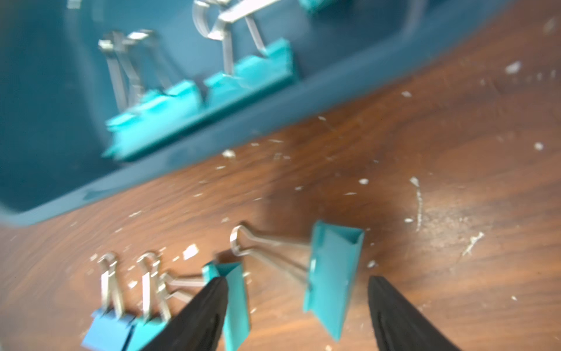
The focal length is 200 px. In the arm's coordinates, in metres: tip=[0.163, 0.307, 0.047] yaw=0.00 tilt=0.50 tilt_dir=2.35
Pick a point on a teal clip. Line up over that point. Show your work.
Teal clip: at (334, 279)
Where the gripper would land: (309, 262)
Error right in the image ≈ 0.016 m
Error up in the image ≈ -0.001 m
Image right, in the arm's axes = (cos(yaw), sin(yaw)) = (cos(0.00), sin(0.00)) = (1.000, 0.000)
Image up, in the arm's axes = (-sin(yaw), cos(yaw)) = (0.000, 1.000)
Move = error right × image right + error up × image up = 0.016 × (1.000, 0.000) + (-0.001) × (0.000, 1.000) = (0.016, -0.001) m
Goal = tip + move = (0.163, 0.307) + (0.016, -0.001) = (0.179, 0.306) m
Length of the move = √(0.016² + (-0.001)²) = 0.016 m
Lined up before moving (within 0.02 m)? 0.016 < 0.02, so yes
